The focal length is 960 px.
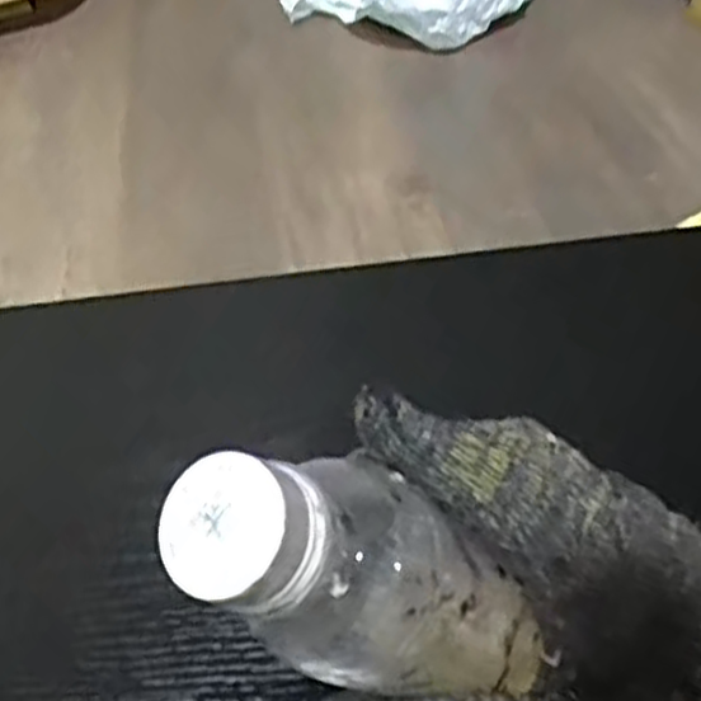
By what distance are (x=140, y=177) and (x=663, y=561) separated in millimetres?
562

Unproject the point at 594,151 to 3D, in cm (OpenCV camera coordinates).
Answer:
(17.1, -13.9, 67.5)

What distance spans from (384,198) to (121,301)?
0.257 metres

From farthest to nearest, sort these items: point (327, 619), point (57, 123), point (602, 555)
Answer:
point (57, 123), point (602, 555), point (327, 619)

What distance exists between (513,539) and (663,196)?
18.03 inches

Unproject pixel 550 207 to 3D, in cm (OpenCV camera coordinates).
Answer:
(13.7, -9.8, 65.9)

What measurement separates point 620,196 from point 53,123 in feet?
1.473

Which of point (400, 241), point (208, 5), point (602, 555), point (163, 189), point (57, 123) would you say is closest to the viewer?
point (602, 555)

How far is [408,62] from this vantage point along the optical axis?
78.8cm

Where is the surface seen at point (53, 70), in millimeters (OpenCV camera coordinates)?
(-257, -242, 827)

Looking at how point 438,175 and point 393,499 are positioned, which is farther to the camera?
point 438,175

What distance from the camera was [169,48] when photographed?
2.773 ft

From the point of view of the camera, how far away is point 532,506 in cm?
23.3

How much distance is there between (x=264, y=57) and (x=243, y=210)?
0.215 meters

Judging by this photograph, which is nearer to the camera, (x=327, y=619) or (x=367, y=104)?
(x=327, y=619)

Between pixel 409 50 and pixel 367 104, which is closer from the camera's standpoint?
pixel 367 104

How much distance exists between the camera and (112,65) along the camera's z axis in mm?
835

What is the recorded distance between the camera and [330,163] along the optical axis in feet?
2.217

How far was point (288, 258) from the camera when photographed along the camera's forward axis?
0.619 m

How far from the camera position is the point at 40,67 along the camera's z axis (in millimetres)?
826

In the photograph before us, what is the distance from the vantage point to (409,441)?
231 mm

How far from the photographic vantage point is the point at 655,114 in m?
0.687

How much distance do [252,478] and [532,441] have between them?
110mm
